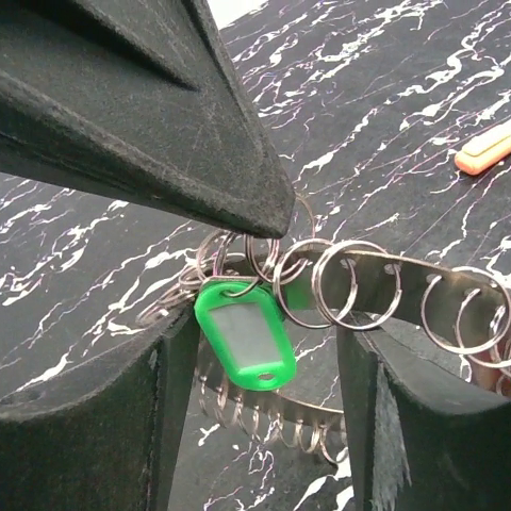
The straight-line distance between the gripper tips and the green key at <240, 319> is 3.0 centimeters.
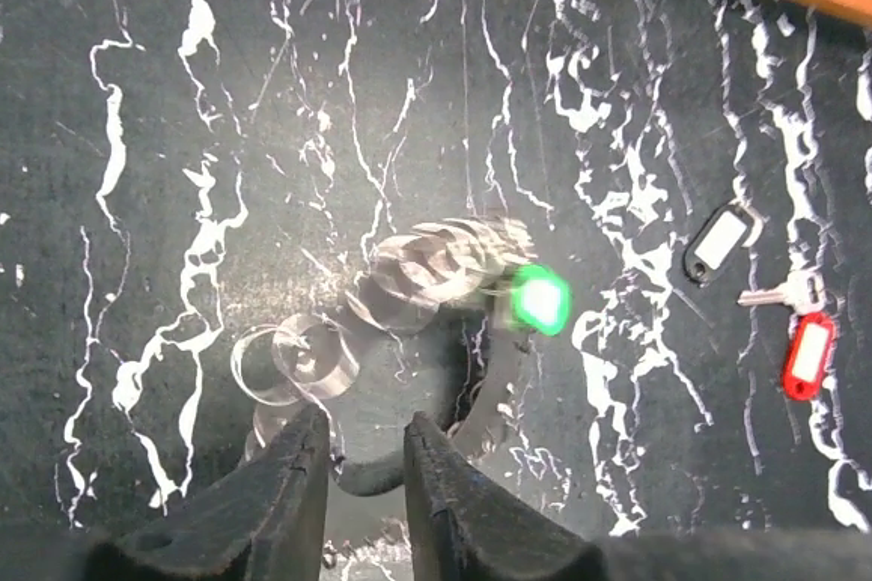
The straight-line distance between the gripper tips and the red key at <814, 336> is 31.3 centimeters.
